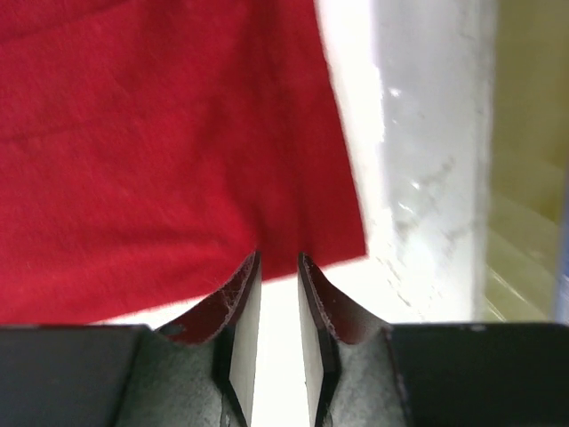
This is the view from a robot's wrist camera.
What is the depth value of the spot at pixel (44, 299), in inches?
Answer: 6.3 in.
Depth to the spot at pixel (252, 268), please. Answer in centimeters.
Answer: 13.1 cm.
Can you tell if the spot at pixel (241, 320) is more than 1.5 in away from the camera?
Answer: Yes.
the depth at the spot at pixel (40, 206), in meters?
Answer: 0.140 m.
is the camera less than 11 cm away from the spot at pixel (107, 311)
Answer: No.
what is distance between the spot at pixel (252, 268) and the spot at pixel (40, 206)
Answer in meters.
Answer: 0.091 m.
